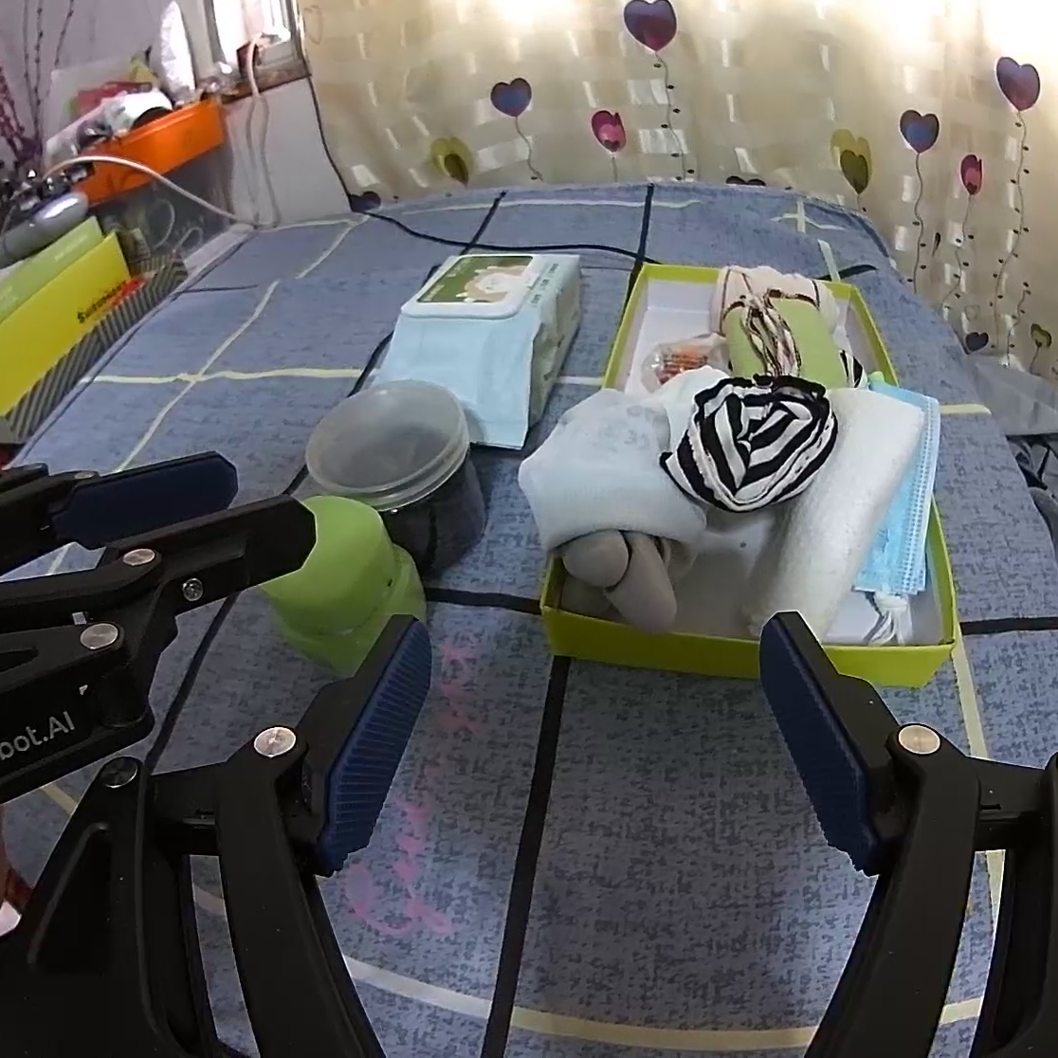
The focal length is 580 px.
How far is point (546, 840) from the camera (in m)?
0.164
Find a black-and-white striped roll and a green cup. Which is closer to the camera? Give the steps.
Black-and-white striped roll: pixel (754, 444), depth: about 20.2 cm
Green cup: pixel (333, 606), depth: about 17.2 cm
Depths: 17.2 < 20.2
Closer: green cup
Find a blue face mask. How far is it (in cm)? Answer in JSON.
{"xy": [890, 576], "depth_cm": 20.8}
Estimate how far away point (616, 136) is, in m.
0.575
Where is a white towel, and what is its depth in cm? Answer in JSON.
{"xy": [822, 538], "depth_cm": 19.3}
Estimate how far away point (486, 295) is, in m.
0.290
